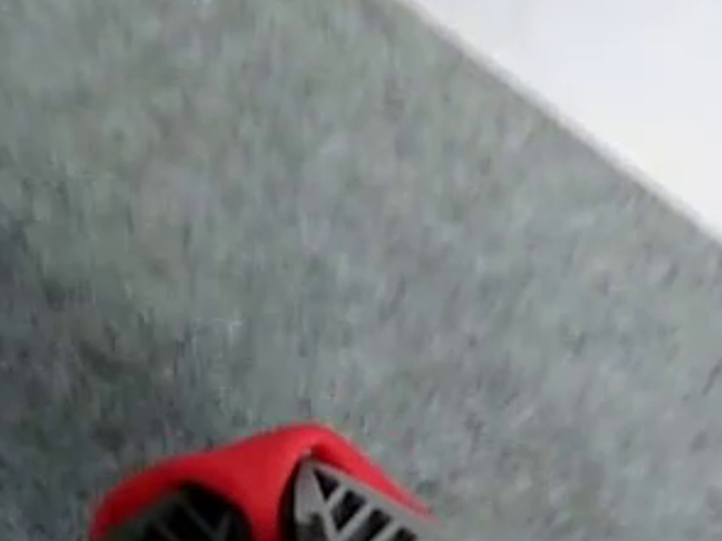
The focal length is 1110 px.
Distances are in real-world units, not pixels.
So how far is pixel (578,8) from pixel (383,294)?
Straight line: 0.112m.
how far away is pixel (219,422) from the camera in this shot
Around 0.215m.
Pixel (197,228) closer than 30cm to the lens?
yes
